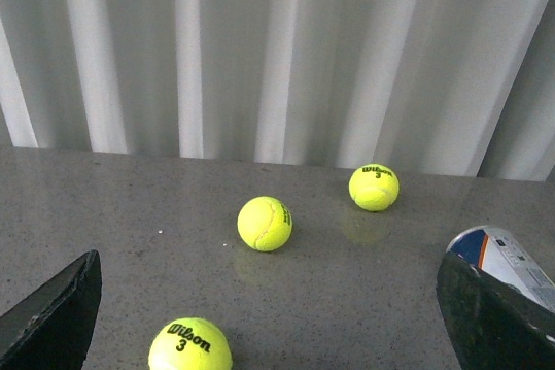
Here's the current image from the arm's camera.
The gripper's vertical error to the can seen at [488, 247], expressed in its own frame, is 17 cm down.
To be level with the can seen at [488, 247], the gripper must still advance 21 cm.
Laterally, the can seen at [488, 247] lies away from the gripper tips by 23 cm right.
